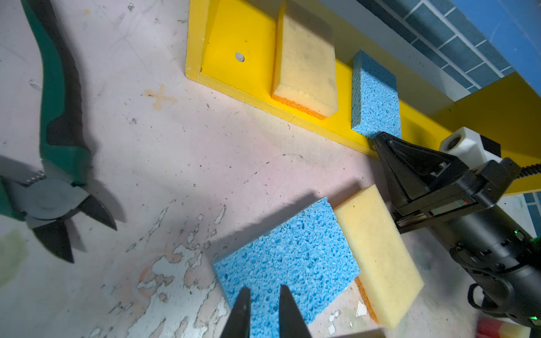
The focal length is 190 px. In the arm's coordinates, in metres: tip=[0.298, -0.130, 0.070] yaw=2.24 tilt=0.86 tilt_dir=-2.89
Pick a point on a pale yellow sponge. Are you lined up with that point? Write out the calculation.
Pale yellow sponge: at (389, 282)
Spot straight below the gripper: (233, 280)
Error right in the image ≈ 0.153 m
Error up in the image ≈ -0.009 m
Image right, in the arm's axes = (cos(yaw), sin(yaw)) = (cos(2.24), sin(2.24)) = (-0.620, 0.784)
Image up, in the arm's axes = (-sin(yaw), cos(yaw)) = (-0.784, -0.620)
Move = error right × image right + error up × image up = 0.153 × (-0.620, 0.784) + (-0.009) × (-0.784, -0.620) = (-0.088, 0.126) m
New position = tip + move = (0.298, -0.130) + (-0.088, 0.126) = (0.210, -0.004) m
Distance to move = √((-0.088)² + 0.126²) = 0.154 m
Lined up (within 0.02 m)? 0.154 ≥ 0.02, so no
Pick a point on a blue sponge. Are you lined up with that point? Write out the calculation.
Blue sponge: at (301, 256)
Spot straight below the gripper: (233, 280)
Error right in the image ≈ 0.056 m
Error up in the image ≈ 0.014 m
Image right, in the arm's axes = (cos(yaw), sin(yaw)) = (cos(2.24), sin(2.24)) = (-0.620, 0.784)
Image up, in the arm's axes = (-sin(yaw), cos(yaw)) = (-0.784, -0.620)
Move = error right × image right + error up × image up = 0.056 × (-0.620, 0.784) + 0.014 × (-0.784, -0.620) = (-0.046, 0.035) m
New position = tip + move = (0.298, -0.130) + (-0.046, 0.035) = (0.252, -0.095) m
Distance to move = √((-0.046)² + 0.035²) = 0.058 m
Lined up (within 0.02 m)? 0.058 ≥ 0.02, so no
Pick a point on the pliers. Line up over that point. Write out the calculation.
Pliers: at (44, 200)
Spot straight below the gripper: (233, 280)
Error right in the image ≈ -0.110 m
Error up in the image ≈ 0.046 m
Image right, in the arm's axes = (cos(yaw), sin(yaw)) = (cos(2.24), sin(2.24)) = (-0.620, 0.784)
Image up, in the arm's axes = (-sin(yaw), cos(yaw)) = (-0.784, -0.620)
Move = error right × image right + error up × image up = -0.110 × (-0.620, 0.784) + 0.046 × (-0.784, -0.620) = (0.032, -0.115) m
New position = tip + move = (0.298, -0.130) + (0.032, -0.115) = (0.330, -0.245) m
Distance to move = √(0.032² + (-0.115)²) = 0.119 m
Lined up before the move (within 0.02 m)? 0.119 ≥ 0.02, so no
